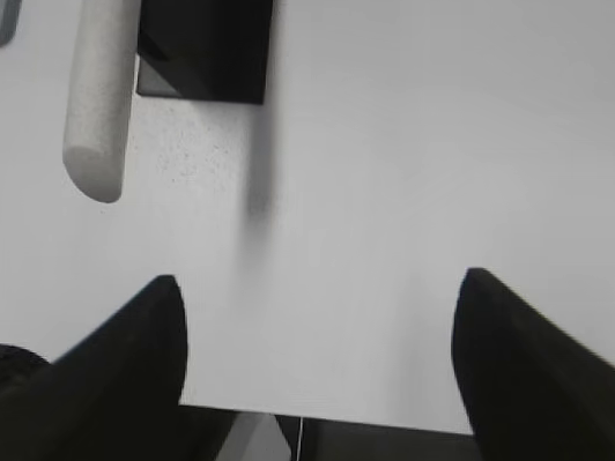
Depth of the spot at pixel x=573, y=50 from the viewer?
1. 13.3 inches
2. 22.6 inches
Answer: 1. 13.3 inches
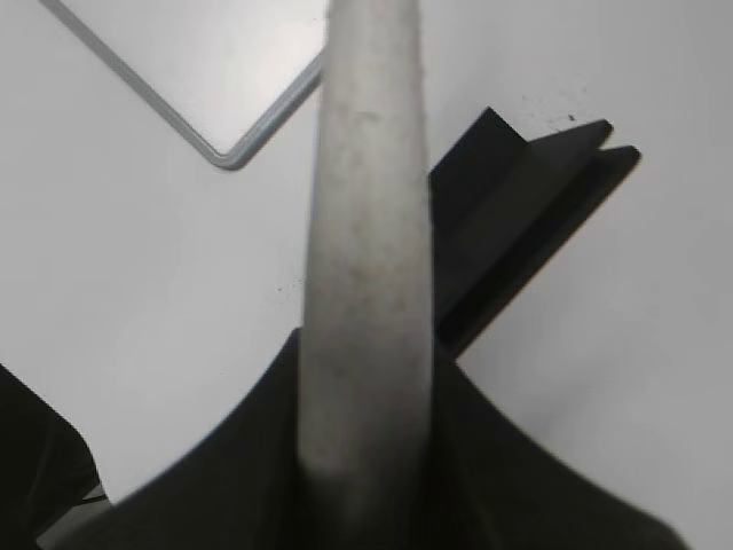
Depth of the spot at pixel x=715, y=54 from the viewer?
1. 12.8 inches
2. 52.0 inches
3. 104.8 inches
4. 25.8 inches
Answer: 1. 12.8 inches
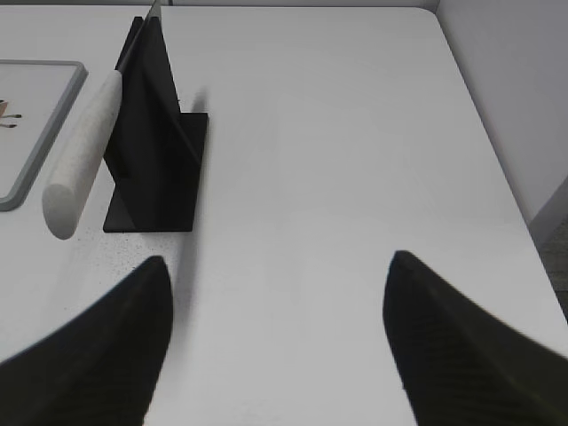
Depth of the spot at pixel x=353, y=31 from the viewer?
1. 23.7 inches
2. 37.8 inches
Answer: 1. 23.7 inches
